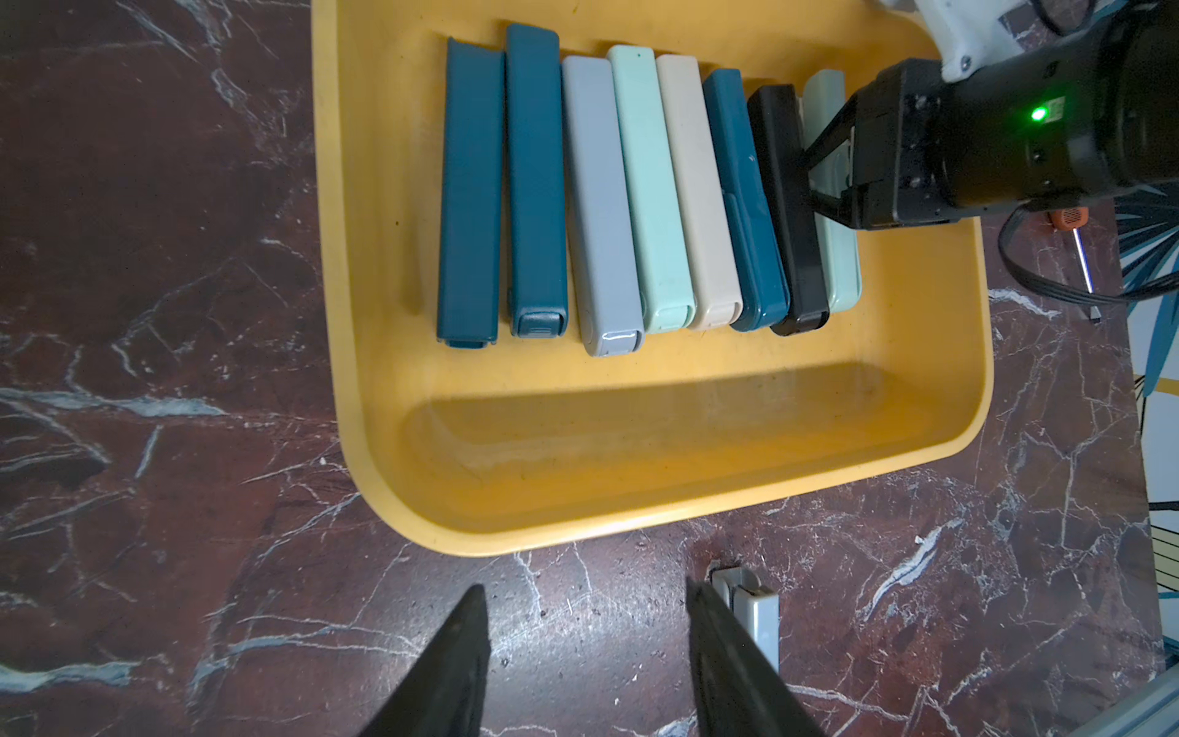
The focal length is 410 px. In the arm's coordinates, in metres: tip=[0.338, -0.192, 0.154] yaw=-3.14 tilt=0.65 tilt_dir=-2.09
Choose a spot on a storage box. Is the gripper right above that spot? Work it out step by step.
Storage box: pixel (575, 526)
Going straight down, the gripper lands at: (525, 522)
Gap right in the image: about 0.019 m
Gap up in the image: about -0.002 m
Image right, in the arm's axes = (cos(yaw), sin(yaw)) = (cos(-3.14), sin(-3.14)) = (-1.000, -0.002)
Image up, in the arm's axes = (-sin(yaw), cos(yaw)) = (0.002, -1.000)
Move = gap right * image right + gap up * image up = 0.019 * (-1.000, -0.002) + (-0.002) * (0.002, -1.000) = (-0.019, 0.002) m
Goal = tip + move = (0.338, -0.192) + (-0.019, 0.002) = (0.319, -0.190) m
Length of the move = sqrt((-0.019)^2 + 0.002^2) = 0.019 m
Lined up (within 0.02 m)? 0.019 < 0.02, so yes
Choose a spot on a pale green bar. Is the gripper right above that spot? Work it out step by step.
Pale green bar: pixel (842, 274)
Going straight down, the gripper lands at: (525, 522)
Gap right in the image: about 0.202 m
Gap up in the image: about 0.118 m
Image right, in the arm's axes = (cos(yaw), sin(yaw)) = (cos(-3.14), sin(-3.14)) = (-1.000, -0.002)
Image up, in the arm's axes = (-sin(yaw), cos(yaw)) = (0.002, -1.000)
Move = gap right * image right + gap up * image up = 0.202 * (-1.000, -0.002) + 0.118 * (0.002, -1.000) = (-0.202, -0.118) m
Goal = tip + move = (0.338, -0.192) + (-0.202, -0.118) = (0.136, -0.310) m
Length of the move = sqrt((-0.202)^2 + (-0.118)^2) = 0.234 m
Lined up (within 0.02 m)? 0.234 >= 0.02, so no
